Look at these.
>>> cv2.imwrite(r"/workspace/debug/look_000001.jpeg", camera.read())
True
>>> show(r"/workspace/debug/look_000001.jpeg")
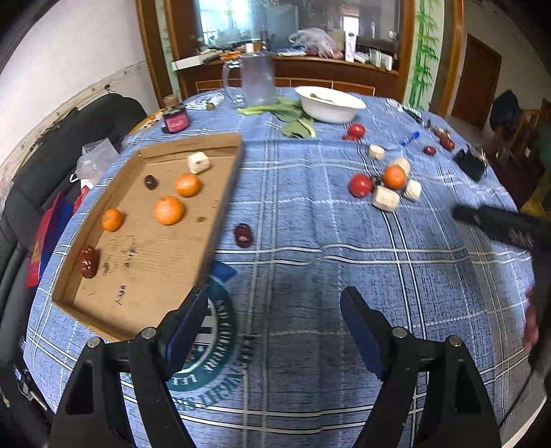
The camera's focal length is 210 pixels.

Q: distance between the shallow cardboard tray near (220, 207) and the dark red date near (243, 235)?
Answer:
approximately 1.5 inches
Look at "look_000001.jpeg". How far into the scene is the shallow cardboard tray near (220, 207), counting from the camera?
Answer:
approximately 8.4 inches
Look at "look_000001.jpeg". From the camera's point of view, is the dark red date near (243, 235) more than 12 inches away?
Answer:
no
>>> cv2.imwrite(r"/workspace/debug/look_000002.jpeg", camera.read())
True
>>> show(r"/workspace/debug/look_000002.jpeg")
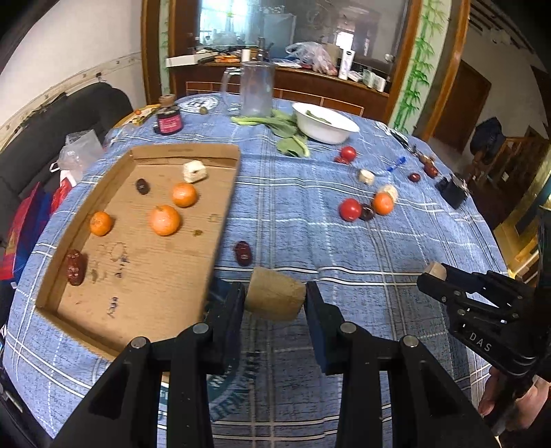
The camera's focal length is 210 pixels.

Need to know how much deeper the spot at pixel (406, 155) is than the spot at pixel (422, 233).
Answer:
approximately 6.6 inches
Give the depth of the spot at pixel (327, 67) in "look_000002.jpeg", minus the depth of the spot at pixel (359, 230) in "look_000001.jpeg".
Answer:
19.8 inches
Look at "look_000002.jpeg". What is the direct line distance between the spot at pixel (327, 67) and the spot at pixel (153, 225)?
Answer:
approximately 38.5 inches
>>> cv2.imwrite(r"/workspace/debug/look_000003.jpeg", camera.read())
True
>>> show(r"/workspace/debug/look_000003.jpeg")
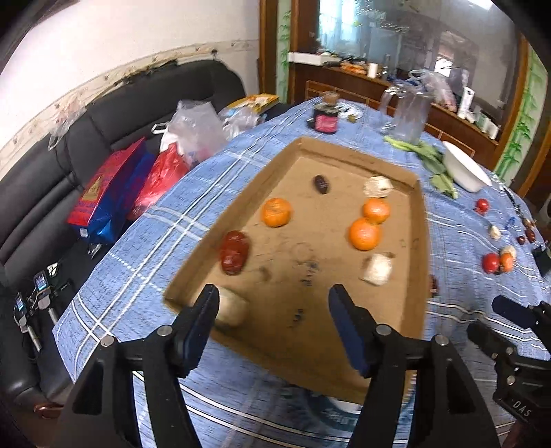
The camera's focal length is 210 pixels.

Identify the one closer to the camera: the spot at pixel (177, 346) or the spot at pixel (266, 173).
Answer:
the spot at pixel (177, 346)
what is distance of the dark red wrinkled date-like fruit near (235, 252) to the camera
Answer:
approximately 7.5 inches
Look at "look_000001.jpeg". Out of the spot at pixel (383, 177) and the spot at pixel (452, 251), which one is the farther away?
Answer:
the spot at pixel (383, 177)
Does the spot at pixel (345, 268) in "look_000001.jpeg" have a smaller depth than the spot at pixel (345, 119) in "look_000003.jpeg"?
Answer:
yes
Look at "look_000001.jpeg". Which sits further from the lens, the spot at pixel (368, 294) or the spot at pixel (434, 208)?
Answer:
the spot at pixel (434, 208)
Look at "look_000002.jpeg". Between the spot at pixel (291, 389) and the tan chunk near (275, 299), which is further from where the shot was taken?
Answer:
the spot at pixel (291, 389)
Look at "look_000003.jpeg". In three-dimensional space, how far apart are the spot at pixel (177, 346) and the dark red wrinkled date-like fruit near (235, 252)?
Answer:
approximately 5.0 inches
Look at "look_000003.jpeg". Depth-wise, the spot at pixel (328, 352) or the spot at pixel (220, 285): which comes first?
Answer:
the spot at pixel (328, 352)
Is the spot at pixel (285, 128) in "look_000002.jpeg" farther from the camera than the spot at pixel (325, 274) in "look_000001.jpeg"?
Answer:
yes
